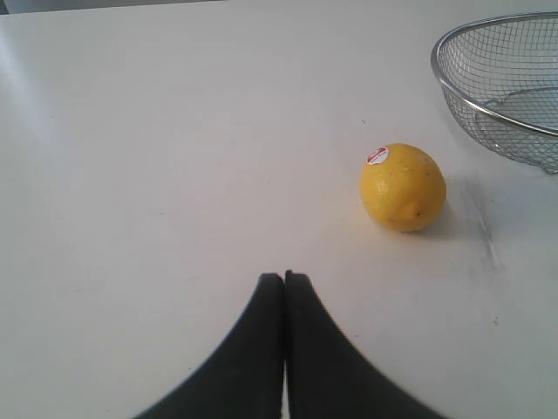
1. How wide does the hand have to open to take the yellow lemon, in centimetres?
About 5.3 centimeters
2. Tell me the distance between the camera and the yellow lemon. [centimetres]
About 26.6 centimeters
